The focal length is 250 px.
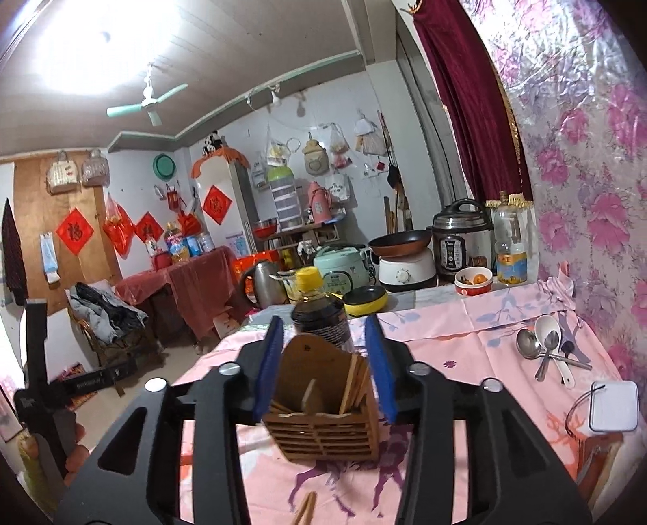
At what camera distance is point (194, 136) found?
2.545m

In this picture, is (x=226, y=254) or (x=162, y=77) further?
(x=226, y=254)

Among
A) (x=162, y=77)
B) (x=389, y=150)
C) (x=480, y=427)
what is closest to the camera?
(x=480, y=427)

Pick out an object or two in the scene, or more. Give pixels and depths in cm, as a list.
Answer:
- bowl (473,280): 65.0 cm
- wooden slatted utensil holder (323,420): 25.4 cm
- dark sauce bottle (319,311): 31.3 cm

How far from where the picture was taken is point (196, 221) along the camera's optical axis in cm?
280.9

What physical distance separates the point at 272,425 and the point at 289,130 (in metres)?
2.716

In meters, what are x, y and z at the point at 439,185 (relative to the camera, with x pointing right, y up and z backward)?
(1.057, 0.703, -2.030)

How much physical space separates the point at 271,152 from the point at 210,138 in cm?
75.5

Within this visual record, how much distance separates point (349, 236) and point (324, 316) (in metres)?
2.304

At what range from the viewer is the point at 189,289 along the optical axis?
1.690m

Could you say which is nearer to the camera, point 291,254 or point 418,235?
point 418,235

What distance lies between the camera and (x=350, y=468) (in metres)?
0.256

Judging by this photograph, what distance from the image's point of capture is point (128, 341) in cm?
158.9

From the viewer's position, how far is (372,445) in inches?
9.95

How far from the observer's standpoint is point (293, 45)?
1.427m

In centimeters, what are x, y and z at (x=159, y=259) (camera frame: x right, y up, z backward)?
(-120.8, 1.8, -155.0)

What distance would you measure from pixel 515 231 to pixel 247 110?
281.2cm

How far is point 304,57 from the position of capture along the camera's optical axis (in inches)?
64.38
